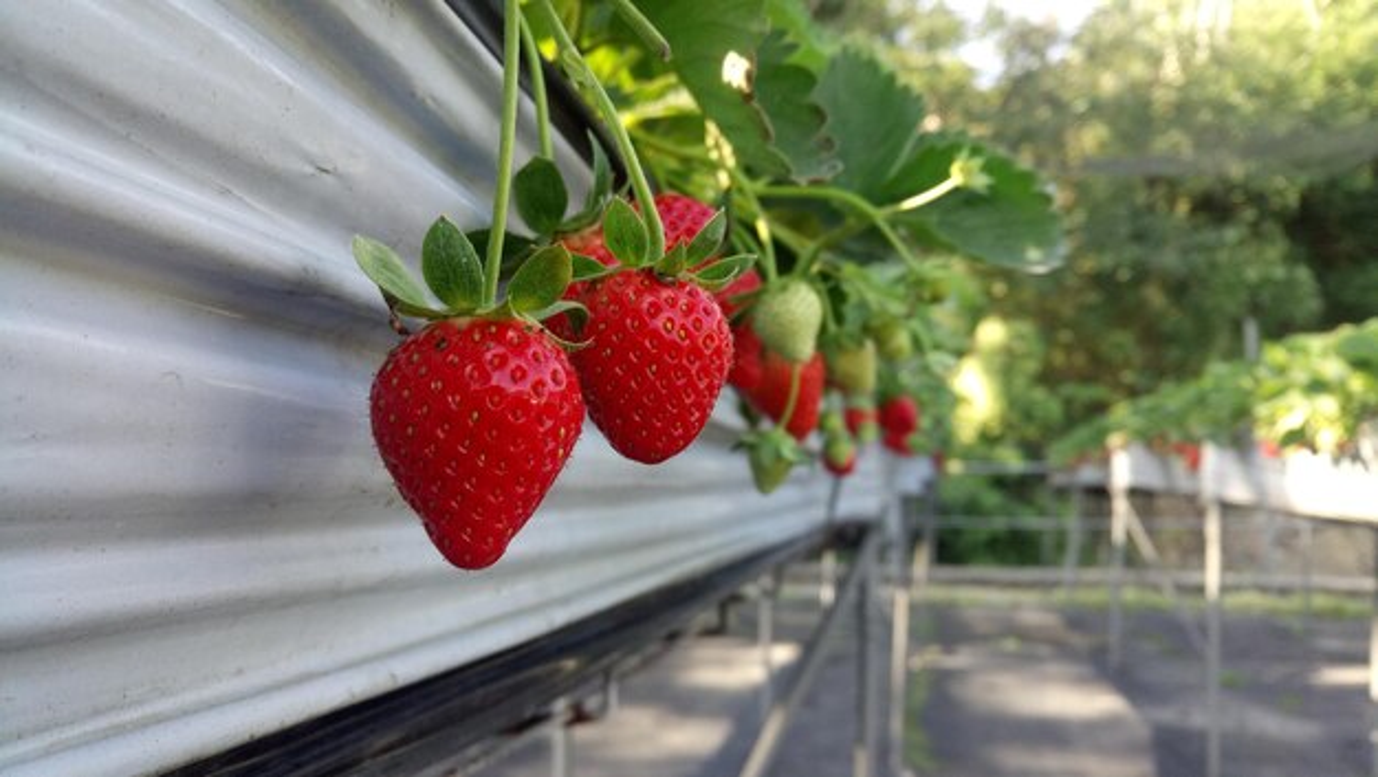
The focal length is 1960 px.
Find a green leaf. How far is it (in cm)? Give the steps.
Position in the image: (978, 214)
Endpoints: (897, 172), (1062, 245)
Apparent size = √((1062 - 897)² + (245 - 172)²) = 180 px
Real size ≈ 4.8 cm
Depth = focal length × real size / apparent size = 1960 × 4.8 / 180 = 52.3 cm
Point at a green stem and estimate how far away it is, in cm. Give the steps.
Position in the image: (846, 203)
Endpoints: (760, 188), (919, 263)
Apparent size = √((919 - 760)² + (263 - 188)²) = 176 px
Real size ≈ 4.5 cm
Depth = focal length × real size / apparent size = 1960 × 4.5 / 176 = 50.1 cm
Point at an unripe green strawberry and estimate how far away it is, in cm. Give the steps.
Position in the image: (789, 320)
Endpoints: (784, 280), (795, 362)
Apparent size = √((795 - 784)² + (362 - 280)²) = 83 px
Real size ≈ 2.0 cm
Depth = focal length × real size / apparent size = 1960 × 2.0 / 83 = 47.2 cm
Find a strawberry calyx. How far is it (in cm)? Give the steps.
Position in the image: (467, 282)
Endpoints: (359, 267), (586, 309)
Apparent size = √((586 - 359)² + (309 - 267)²) = 231 px
Real size ≈ 3.8 cm
Depth = focal length × real size / apparent size = 1960 × 3.8 / 231 = 32.2 cm
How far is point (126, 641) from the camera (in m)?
0.319
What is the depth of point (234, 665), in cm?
34.0
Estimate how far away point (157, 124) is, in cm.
31.5
